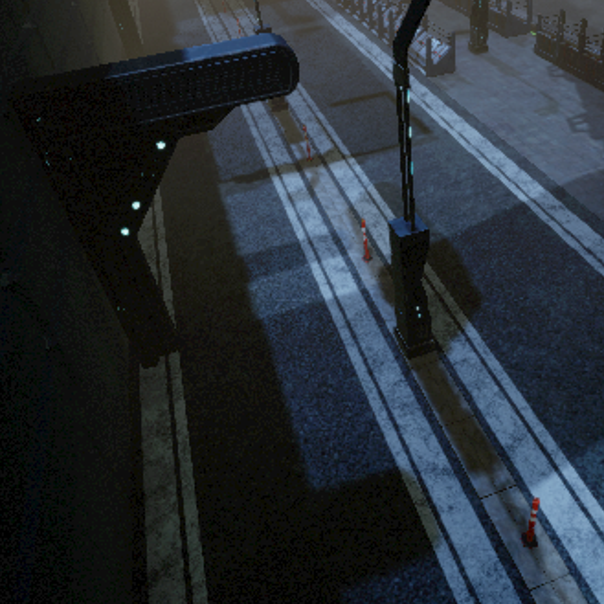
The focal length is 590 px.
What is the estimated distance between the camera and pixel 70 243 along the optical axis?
851 cm

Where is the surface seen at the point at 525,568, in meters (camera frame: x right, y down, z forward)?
(2.73, 3.21, 6.97)

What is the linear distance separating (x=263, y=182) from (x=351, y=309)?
5572mm

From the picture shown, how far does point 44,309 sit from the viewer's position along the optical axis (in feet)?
22.2

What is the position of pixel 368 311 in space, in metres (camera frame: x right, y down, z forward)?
(1.27, 0.16, 10.91)

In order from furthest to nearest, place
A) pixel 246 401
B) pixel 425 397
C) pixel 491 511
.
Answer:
pixel 246 401, pixel 425 397, pixel 491 511

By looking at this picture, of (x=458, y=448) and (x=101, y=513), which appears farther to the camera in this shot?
(x=458, y=448)

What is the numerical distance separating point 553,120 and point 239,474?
12.7 m

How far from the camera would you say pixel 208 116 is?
27.6 feet

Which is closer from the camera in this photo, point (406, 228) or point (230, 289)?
point (406, 228)

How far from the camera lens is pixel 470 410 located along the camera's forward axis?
28.9 ft

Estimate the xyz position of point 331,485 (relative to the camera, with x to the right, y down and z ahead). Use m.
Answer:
(0.45, 2.56, 8.33)

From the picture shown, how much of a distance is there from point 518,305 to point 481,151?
5943 millimetres

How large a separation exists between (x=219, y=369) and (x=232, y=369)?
23cm

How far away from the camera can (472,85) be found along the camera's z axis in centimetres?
1783

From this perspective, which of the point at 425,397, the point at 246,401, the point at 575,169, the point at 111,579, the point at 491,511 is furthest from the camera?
the point at 575,169

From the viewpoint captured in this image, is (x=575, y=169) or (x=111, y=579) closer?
(x=111, y=579)

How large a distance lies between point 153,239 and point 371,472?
804 cm

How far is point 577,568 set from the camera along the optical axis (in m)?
6.89

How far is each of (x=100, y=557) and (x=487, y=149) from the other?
12.5m

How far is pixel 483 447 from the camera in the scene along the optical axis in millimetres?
8288

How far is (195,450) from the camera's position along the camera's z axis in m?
9.22

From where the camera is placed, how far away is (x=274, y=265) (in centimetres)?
1241
